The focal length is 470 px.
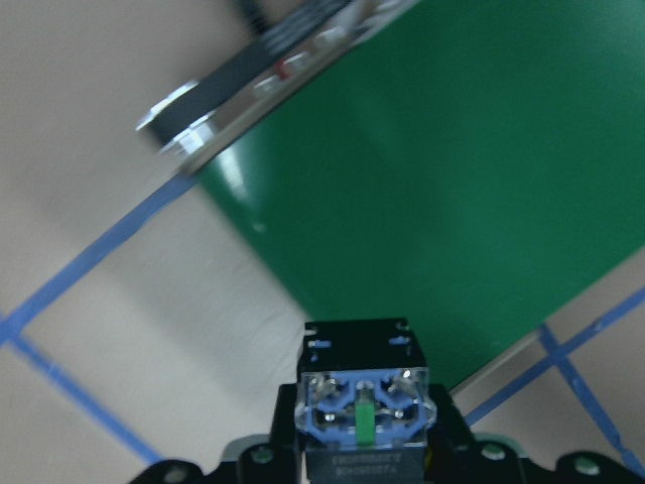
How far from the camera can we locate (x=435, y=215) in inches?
8.25

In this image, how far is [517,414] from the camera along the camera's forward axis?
0.319 meters

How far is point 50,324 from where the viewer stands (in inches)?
10.34

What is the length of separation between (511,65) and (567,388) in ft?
0.755

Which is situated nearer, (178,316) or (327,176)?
(327,176)

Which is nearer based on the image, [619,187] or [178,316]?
[619,187]

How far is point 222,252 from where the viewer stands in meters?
0.261

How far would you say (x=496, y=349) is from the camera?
22.6cm

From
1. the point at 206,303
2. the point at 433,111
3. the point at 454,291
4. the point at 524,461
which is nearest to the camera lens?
the point at 524,461

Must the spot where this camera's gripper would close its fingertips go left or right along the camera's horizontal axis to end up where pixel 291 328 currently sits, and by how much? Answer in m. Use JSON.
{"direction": "left", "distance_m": 0.032}

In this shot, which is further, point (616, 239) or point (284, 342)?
point (284, 342)

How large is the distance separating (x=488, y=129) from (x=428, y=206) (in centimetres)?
4.0

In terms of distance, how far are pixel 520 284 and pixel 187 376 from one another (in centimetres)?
19.5

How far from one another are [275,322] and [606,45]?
212 mm

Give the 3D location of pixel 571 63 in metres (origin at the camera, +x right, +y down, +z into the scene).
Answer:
(0.102, -0.074, 0.192)

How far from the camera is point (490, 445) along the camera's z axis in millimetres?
111

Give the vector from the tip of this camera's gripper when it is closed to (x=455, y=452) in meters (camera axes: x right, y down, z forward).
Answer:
(0.019, -0.007, -0.046)

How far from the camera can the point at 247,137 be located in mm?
199

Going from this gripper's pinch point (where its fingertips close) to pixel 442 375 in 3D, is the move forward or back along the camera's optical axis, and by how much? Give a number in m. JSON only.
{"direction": "forward", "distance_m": 0.068}

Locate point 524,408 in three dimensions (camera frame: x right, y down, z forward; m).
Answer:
(0.136, 0.112, 0.318)

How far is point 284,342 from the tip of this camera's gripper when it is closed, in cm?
12.7

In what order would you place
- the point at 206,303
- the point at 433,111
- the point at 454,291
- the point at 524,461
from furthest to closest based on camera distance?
the point at 206,303 > the point at 454,291 > the point at 433,111 > the point at 524,461

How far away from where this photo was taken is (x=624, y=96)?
19.7cm

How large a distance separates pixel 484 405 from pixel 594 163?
0.181 meters

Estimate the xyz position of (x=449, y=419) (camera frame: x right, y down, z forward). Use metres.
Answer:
(0.033, 0.047, 0.125)

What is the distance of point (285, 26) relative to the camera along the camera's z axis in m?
0.217

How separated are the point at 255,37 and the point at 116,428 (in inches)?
9.51
